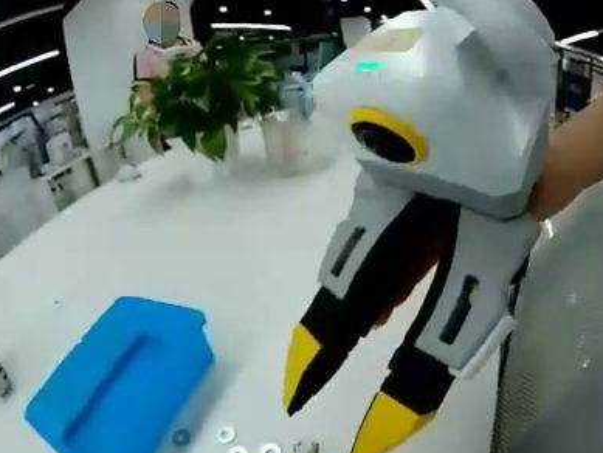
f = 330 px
Question: What's the depth to the spot at pixel x=210, y=295 in millimetres?
Answer: Approx. 378 mm.

Question: Is the spot at pixel x=143, y=414 at a shallower depth than the spot at pixel x=385, y=394?
Answer: No.

Question: From the camera's point of view, is the spot at pixel x=326, y=410 or the spot at pixel x=396, y=211 farther away?
Answer: The spot at pixel x=326, y=410.

Question: Give me the depth of the spot at pixel x=369, y=146. In millimetres, please.
Answer: Approx. 105 mm.

Question: From the camera, how far is the spot at pixel x=163, y=446 in millimetres?
Answer: Approx. 206 mm.

